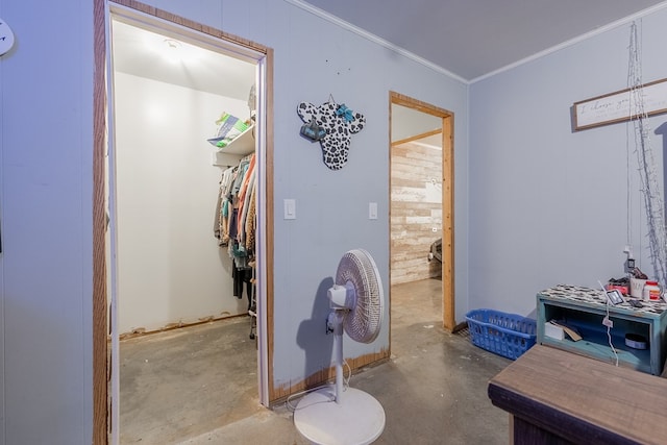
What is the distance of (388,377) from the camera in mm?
1974

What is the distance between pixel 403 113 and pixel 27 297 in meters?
3.31

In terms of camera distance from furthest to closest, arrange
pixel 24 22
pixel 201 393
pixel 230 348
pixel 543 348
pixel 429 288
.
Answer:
pixel 429 288 → pixel 230 348 → pixel 201 393 → pixel 24 22 → pixel 543 348

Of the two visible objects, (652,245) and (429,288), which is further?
(429,288)

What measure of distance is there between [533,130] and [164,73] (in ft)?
10.3

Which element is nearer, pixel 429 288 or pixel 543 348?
pixel 543 348

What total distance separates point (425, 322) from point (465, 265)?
71 centimetres

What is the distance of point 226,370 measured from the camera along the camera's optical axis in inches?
82.1

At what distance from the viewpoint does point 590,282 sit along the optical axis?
2072 mm

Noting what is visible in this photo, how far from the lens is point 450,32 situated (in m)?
2.04

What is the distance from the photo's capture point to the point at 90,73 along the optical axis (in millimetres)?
1245

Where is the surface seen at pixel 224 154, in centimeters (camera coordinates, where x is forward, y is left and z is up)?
(311, 114, 71)

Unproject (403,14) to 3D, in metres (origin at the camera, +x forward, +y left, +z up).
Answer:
(1.84, -0.43, 1.29)

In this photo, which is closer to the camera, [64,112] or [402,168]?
[64,112]

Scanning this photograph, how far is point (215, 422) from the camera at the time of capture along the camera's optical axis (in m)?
1.56

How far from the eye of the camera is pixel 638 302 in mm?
1659

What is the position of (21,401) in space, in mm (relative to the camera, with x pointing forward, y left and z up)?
(1136, 1189, -683)

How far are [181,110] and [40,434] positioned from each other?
258 centimetres

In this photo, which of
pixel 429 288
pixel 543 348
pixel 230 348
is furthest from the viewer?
pixel 429 288

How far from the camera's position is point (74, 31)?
1.22 meters

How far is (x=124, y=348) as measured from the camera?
243cm

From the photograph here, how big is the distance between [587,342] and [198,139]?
3502 millimetres

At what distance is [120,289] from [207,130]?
1.68 metres
